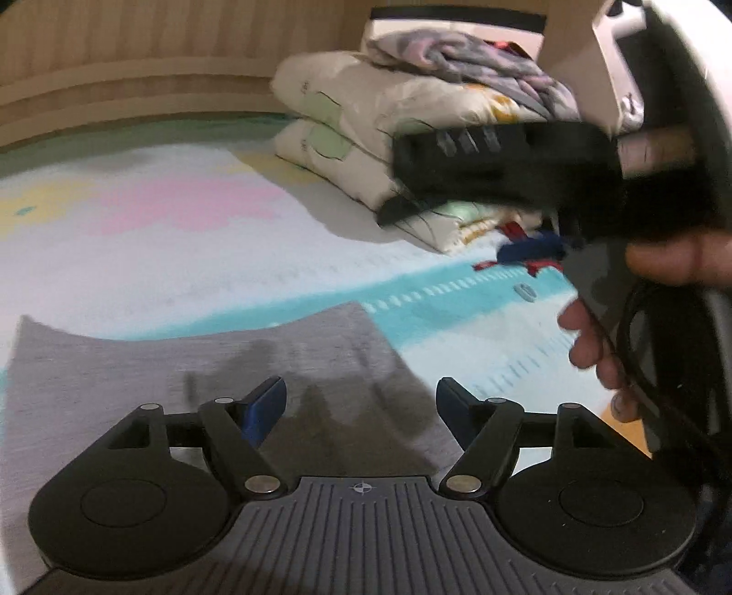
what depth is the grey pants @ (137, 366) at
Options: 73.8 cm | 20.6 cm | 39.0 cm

20.6 cm

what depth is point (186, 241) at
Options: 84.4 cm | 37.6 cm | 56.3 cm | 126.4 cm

37.6 cm

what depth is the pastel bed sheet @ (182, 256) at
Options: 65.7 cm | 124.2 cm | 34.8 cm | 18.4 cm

34.8 cm

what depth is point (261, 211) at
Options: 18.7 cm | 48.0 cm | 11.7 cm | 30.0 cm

48.0 cm

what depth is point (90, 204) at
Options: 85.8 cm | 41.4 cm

41.4 cm

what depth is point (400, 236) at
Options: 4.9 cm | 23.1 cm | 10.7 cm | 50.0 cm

50.0 cm

